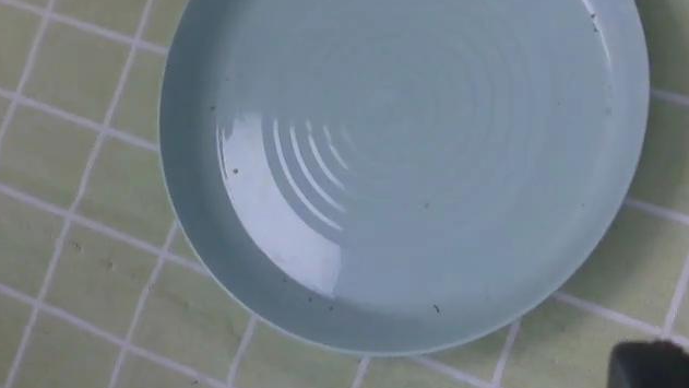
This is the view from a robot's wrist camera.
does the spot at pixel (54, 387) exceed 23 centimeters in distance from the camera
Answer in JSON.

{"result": true}

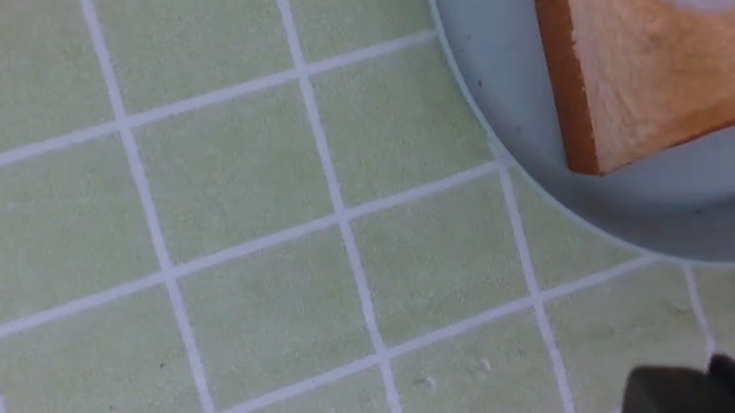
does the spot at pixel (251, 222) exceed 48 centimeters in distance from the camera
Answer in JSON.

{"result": false}

